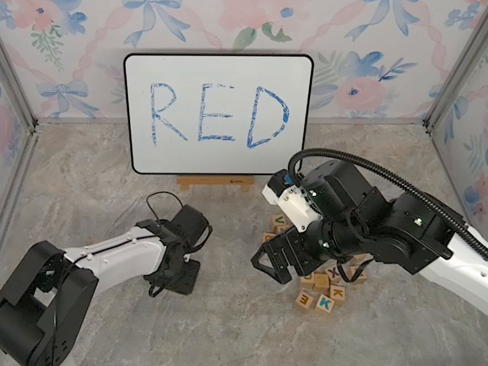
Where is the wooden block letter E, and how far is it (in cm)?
(304, 300), 87.5 cm
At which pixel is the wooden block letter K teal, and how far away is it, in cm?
(323, 305), 86.7 cm
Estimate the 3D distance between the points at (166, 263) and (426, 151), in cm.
86.3
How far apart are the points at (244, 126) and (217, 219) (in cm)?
23.5
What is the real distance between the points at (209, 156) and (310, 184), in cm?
51.2
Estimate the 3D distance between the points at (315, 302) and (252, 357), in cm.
17.1
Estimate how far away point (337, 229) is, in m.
0.55
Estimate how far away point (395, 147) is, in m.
1.18
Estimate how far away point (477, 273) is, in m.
0.43
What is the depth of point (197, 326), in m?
0.87
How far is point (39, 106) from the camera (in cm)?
123.4
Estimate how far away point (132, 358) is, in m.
0.83
